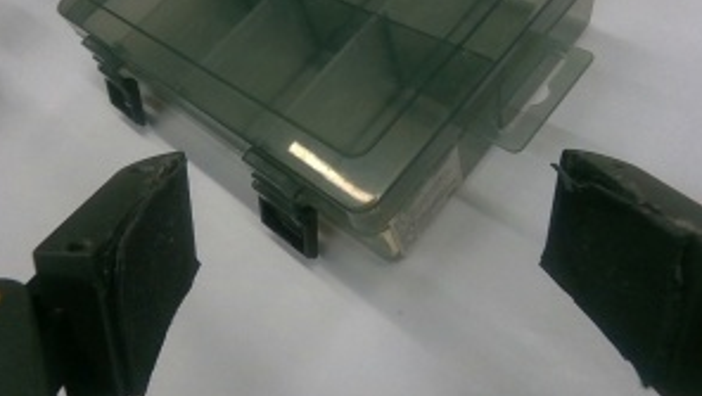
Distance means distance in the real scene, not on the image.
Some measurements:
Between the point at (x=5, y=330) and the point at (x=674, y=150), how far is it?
19 cm.
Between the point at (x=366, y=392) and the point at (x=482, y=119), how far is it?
9 cm.
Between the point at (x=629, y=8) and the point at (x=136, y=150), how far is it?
22 cm.
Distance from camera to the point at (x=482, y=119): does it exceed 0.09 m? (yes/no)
Yes.
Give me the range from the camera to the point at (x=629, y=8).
21 cm.
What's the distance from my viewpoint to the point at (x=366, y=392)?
16 cm.
